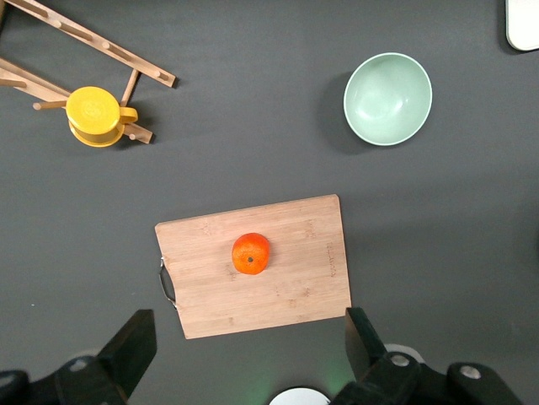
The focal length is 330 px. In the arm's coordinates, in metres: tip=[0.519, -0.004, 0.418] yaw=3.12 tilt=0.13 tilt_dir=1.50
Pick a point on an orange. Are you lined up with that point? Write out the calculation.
Orange: pixel (251, 246)
Where the gripper would land: (267, 188)
Error right in the picture ≈ -0.027 m
Error up in the picture ≈ -0.087 m
Picture right, in the arm's axes = (cos(yaw), sin(yaw)) = (cos(3.12), sin(3.12)) = (-1.000, 0.022)
Picture up, in the arm's axes = (-sin(yaw), cos(yaw)) = (-0.022, -1.000)
Move = error right × picture right + error up × picture up = -0.027 × (-1.000, 0.022) + (-0.087) × (-0.022, -1.000) = (0.029, 0.086) m
New position = tip + move = (0.519, -0.004) + (0.029, 0.086) = (0.548, 0.082) m
Length of the move = √(0.029² + 0.086²) = 0.091 m
Lined up (within 0.02 m)? 0.091 ≥ 0.02, so no
